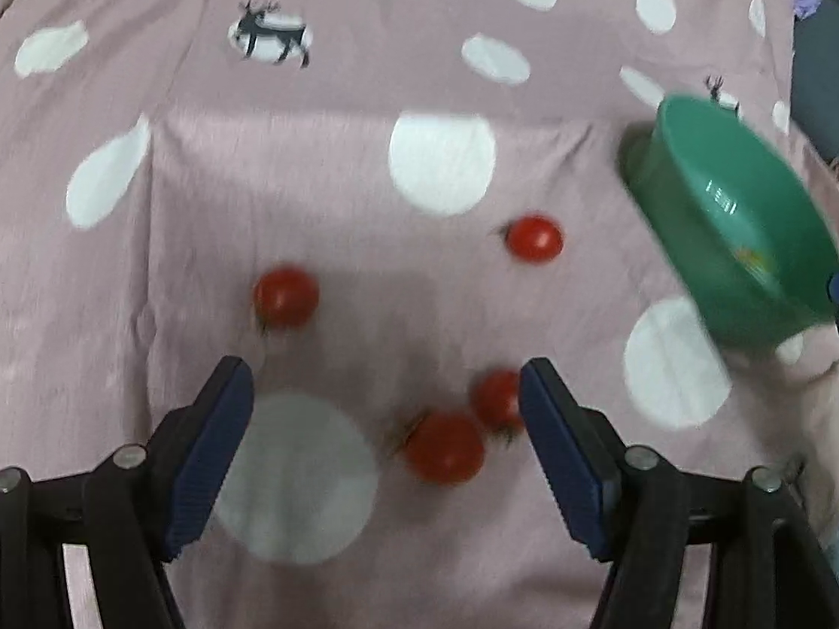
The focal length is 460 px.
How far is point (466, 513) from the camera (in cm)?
16.5
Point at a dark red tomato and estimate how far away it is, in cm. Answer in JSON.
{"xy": [287, 293], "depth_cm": 18.7}
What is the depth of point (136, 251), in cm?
17.1
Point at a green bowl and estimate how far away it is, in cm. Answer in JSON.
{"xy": [738, 228], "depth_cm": 32.8}
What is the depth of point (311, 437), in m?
0.171
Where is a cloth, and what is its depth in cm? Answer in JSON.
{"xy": [32, 238], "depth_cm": 18.5}
